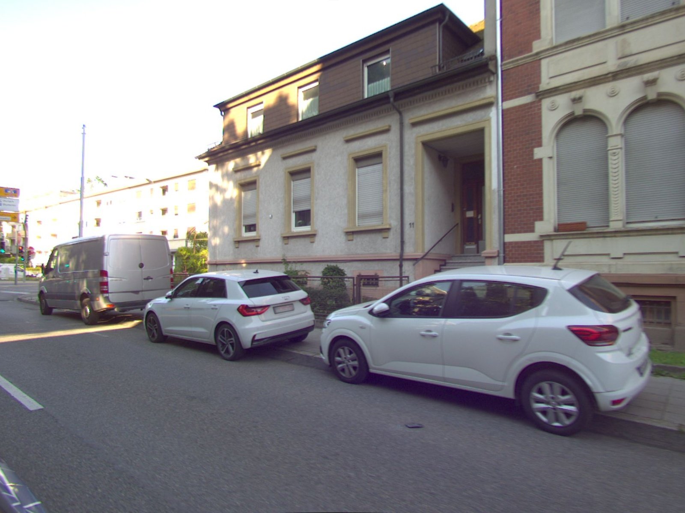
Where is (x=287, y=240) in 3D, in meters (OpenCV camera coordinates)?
(-1.82, -0.53, 14.13)

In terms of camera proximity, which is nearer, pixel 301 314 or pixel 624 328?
pixel 624 328

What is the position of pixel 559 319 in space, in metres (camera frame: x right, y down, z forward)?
(2.03, 0.57, 4.03)

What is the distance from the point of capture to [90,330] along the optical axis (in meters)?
10.1

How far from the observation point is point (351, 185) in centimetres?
1239

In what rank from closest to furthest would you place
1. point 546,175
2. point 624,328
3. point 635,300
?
point 624,328 < point 635,300 < point 546,175

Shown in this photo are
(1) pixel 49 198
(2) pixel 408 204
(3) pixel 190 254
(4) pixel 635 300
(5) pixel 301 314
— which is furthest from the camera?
(1) pixel 49 198

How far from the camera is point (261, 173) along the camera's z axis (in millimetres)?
15063

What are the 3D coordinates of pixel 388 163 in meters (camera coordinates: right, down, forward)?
(1.25, -2.45, 11.55)

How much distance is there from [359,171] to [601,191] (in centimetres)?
620

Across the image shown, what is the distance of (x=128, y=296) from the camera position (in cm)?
1100

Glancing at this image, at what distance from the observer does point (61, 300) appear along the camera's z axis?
12.2 metres

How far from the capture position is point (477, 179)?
39.7 feet

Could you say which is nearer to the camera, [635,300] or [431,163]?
[635,300]

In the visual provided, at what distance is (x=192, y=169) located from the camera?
48497mm

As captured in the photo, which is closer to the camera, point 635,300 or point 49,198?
point 635,300

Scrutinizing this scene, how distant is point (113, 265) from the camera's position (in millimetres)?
10744

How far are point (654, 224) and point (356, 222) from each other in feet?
22.9

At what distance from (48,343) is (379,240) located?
7833 mm

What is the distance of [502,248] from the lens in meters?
9.43

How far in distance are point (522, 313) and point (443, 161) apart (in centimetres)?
800

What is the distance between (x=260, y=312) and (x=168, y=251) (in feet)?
20.2

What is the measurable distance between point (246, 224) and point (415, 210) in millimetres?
7575
